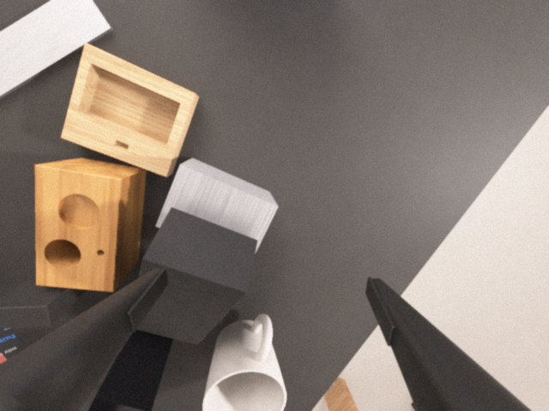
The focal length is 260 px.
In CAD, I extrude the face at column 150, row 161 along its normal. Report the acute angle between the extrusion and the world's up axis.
0°
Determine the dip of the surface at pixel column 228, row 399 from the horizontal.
85°
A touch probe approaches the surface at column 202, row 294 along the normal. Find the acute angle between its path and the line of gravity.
32°
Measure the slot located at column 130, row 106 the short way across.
4 centimetres
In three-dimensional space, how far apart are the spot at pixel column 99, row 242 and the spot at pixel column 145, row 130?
10 centimetres
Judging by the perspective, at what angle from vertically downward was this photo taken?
17°
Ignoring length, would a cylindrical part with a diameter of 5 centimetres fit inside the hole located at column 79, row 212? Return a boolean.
false
